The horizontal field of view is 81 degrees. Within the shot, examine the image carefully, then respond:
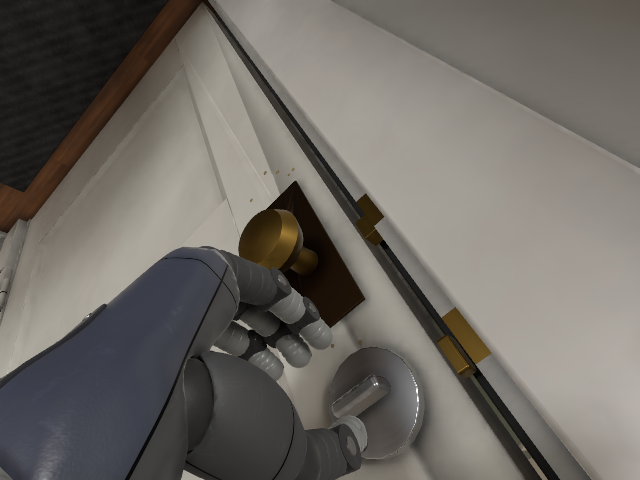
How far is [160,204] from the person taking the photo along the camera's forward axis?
577mm

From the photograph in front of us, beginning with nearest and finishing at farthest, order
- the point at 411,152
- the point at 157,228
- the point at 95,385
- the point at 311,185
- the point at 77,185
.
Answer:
the point at 95,385 → the point at 411,152 → the point at 311,185 → the point at 157,228 → the point at 77,185

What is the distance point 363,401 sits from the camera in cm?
20.7

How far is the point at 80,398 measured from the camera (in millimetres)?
67

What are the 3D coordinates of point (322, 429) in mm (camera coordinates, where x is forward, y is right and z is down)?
(140, 1, 71)

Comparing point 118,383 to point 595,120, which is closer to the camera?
point 118,383

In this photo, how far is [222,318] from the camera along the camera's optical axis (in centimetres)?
11.7

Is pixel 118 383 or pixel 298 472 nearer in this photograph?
pixel 118 383

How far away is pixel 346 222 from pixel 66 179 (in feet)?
3.322

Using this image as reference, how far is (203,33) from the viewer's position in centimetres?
77.1

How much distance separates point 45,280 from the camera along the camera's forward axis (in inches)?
31.03

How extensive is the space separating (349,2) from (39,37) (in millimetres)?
782

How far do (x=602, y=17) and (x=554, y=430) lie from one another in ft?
0.813

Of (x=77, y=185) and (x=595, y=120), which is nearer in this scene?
(x=595, y=120)

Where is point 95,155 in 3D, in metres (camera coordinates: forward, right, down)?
(0.918, -0.554, -0.208)

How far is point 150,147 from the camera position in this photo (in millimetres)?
718

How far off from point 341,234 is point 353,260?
0.028 metres

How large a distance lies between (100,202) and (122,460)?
83.1 cm

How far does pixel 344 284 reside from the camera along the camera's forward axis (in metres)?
0.274

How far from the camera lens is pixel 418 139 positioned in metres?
0.264

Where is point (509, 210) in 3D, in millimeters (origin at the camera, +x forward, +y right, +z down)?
(203, 103, -16)

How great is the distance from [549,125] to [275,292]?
0.177m

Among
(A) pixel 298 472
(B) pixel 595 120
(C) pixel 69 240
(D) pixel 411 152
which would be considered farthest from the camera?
(C) pixel 69 240
